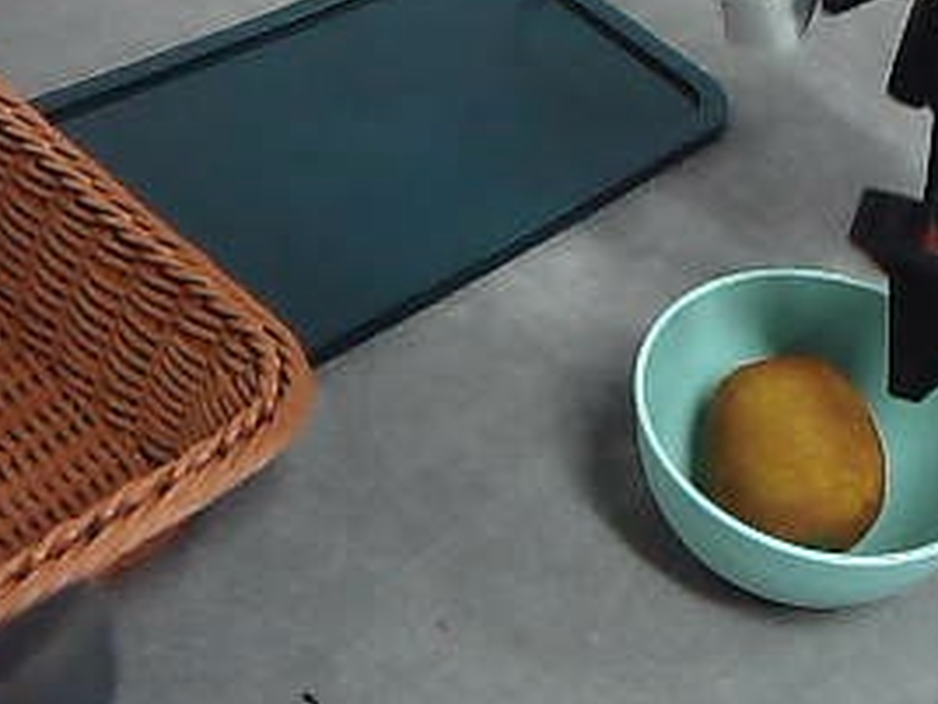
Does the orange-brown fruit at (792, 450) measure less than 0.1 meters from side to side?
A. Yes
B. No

A.

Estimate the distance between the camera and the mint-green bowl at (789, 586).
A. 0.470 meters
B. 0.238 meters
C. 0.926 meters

A.

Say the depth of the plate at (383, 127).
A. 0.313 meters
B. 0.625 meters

B.

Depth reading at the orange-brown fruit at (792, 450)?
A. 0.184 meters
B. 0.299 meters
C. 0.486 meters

C.

